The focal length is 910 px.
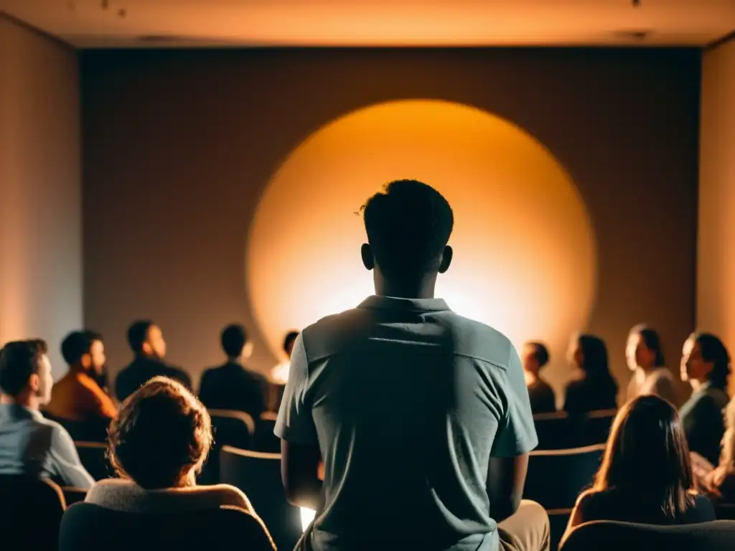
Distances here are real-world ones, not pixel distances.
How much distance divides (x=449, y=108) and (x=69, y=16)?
2932 mm

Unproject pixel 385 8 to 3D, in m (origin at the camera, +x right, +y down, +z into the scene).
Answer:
(0.11, -1.73, 5.93)

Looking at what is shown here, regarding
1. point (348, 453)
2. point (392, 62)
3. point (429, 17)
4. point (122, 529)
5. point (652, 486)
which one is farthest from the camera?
point (392, 62)

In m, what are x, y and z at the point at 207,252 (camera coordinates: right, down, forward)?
(-1.30, -0.19, 7.44)

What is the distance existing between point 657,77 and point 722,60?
59 cm

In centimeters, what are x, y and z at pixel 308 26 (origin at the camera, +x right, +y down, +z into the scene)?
(-42, -177, 652)

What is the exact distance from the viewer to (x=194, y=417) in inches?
76.7

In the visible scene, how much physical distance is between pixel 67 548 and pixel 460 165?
596 cm

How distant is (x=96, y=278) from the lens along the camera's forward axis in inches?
295

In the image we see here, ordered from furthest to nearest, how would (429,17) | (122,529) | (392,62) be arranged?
(392,62) → (429,17) → (122,529)

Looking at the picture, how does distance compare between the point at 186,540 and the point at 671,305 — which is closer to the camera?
the point at 186,540

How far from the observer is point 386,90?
730cm

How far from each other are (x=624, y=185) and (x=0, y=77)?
4.69 metres

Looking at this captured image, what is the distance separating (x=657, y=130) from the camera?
7340mm

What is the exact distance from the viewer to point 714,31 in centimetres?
661

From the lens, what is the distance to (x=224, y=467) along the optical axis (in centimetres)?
307

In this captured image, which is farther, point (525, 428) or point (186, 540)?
point (186, 540)

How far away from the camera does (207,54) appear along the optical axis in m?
7.41

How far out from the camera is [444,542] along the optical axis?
4.41ft

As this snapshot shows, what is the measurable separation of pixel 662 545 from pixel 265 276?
6.01m

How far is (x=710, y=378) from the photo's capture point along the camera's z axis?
4117mm

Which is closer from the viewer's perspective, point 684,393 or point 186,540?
point 186,540

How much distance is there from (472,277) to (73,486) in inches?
192
